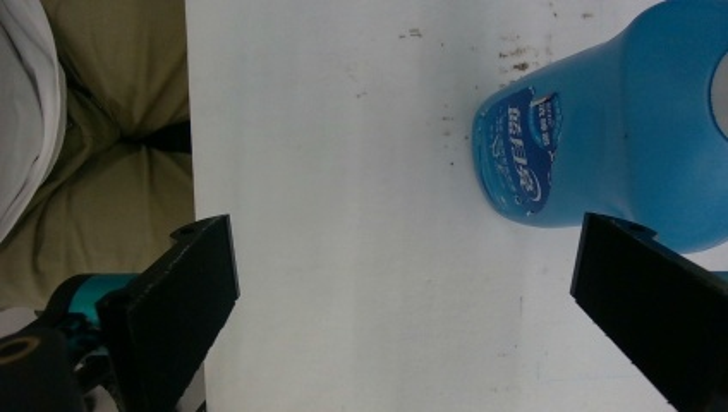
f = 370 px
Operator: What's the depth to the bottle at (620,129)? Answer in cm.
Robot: 12.1
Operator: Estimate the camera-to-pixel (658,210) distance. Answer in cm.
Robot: 11.9
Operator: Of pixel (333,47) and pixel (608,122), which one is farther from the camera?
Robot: pixel (333,47)
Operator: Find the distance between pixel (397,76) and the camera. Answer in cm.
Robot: 26.5
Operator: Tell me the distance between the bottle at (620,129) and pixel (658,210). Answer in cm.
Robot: 2.9
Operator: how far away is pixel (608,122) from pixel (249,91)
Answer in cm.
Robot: 21.9
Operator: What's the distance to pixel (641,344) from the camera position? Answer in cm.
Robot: 7.7
